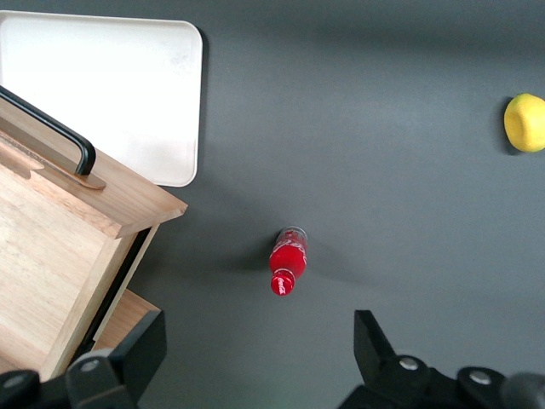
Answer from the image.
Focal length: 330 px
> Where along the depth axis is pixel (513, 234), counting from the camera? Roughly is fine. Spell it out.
twenty-one inches
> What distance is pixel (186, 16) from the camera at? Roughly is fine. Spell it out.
twenty-one inches
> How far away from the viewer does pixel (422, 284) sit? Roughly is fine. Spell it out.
twenty-two inches
